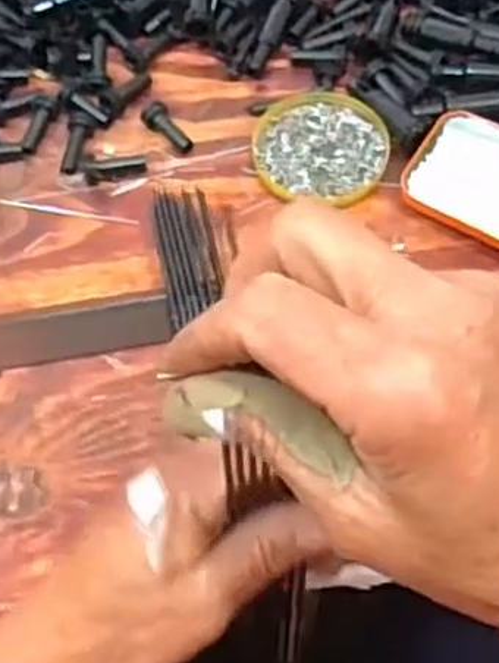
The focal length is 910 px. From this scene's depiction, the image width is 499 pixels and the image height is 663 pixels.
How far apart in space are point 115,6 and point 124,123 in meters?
0.096

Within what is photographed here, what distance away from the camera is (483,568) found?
8.84 inches

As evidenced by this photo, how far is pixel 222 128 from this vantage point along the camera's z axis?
0.581 m

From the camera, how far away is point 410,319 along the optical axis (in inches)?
8.65

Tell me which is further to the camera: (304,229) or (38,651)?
(38,651)

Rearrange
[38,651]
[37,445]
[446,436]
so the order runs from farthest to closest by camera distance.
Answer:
[37,445], [38,651], [446,436]

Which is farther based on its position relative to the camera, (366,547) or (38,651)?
(38,651)

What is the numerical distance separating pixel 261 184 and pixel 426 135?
10.5cm

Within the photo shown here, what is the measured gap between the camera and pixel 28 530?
0.465 meters

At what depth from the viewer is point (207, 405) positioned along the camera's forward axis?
247 millimetres

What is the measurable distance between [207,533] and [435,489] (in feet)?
0.446

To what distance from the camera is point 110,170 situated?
0.569 meters

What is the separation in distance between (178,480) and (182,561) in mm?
28

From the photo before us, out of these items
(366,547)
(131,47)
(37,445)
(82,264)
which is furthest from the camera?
(131,47)

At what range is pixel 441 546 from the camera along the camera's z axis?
0.223 metres

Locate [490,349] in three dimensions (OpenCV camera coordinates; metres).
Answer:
(0.059, 0.004, 0.220)

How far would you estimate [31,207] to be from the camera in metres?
0.562

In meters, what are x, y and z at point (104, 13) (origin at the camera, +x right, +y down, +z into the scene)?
(-0.099, -0.218, 0.618)

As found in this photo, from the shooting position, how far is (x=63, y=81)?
1.946ft

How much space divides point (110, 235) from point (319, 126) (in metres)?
0.150

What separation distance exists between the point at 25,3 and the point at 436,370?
0.508m

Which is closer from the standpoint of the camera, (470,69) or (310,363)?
(310,363)

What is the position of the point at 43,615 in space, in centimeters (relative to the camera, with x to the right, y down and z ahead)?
(-7.3, 10.1, 33.6)
